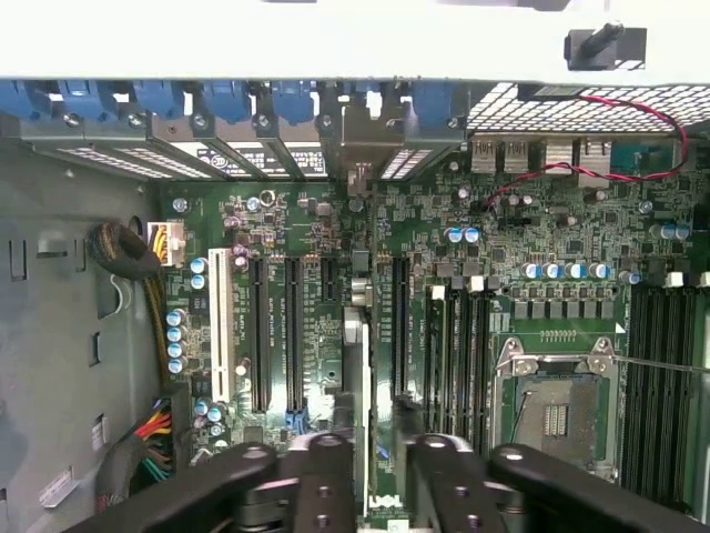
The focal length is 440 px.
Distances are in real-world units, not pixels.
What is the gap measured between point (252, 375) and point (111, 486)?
87mm

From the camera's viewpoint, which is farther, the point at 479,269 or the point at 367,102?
the point at 479,269

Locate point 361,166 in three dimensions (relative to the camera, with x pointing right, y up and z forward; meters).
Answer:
(0.003, 0.045, 0.185)

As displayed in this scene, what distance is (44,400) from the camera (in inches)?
6.39

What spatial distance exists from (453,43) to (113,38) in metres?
0.077

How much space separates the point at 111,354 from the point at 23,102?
0.402 feet

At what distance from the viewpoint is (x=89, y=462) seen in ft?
0.624

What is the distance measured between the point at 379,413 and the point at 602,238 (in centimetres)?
16.8

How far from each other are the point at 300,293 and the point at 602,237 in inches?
7.15

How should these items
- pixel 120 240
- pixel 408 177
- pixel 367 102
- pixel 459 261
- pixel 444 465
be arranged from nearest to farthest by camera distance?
1. pixel 444 465
2. pixel 367 102
3. pixel 120 240
4. pixel 408 177
5. pixel 459 261

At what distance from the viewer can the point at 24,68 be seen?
9.7cm

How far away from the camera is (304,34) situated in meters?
0.098

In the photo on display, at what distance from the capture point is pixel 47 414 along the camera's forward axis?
16.4 centimetres

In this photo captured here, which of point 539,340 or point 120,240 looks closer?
point 120,240

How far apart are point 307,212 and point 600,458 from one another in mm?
233

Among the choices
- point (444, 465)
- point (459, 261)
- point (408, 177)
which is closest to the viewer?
point (444, 465)

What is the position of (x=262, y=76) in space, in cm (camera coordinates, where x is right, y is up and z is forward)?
(-2.1, 4.4, 9.9)

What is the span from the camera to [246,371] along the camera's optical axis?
0.255 m

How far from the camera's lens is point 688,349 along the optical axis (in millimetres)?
261

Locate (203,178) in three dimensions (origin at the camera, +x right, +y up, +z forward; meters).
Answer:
(-0.083, 0.051, 0.240)

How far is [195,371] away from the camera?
0.836 feet

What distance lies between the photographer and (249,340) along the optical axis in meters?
0.255

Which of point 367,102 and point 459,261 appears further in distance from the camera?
point 459,261
